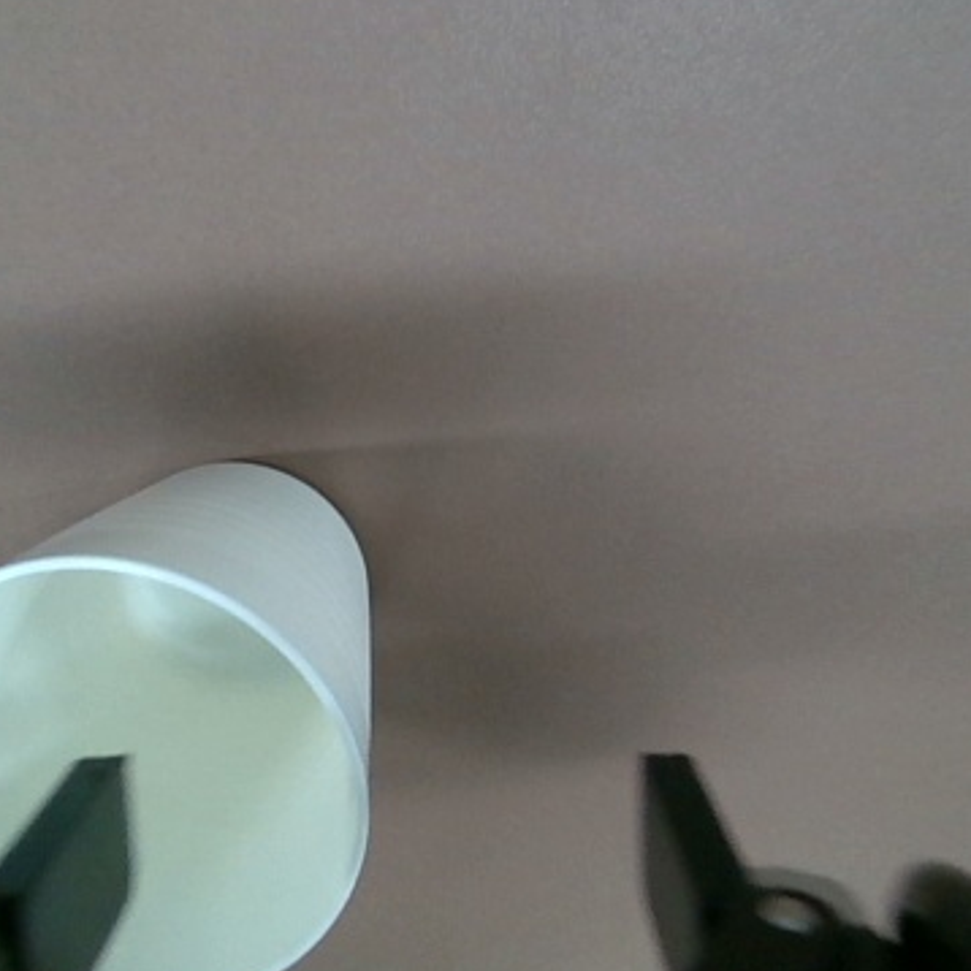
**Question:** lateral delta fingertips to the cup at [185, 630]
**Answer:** That's 4.6cm to the left.

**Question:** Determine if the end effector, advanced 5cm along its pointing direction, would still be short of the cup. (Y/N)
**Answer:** Y

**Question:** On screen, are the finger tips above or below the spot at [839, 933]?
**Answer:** In the shot, the finger tips are above the spot at [839, 933].

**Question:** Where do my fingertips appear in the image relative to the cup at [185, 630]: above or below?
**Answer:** The fingertips appear below the cup at [185, 630] in the image.

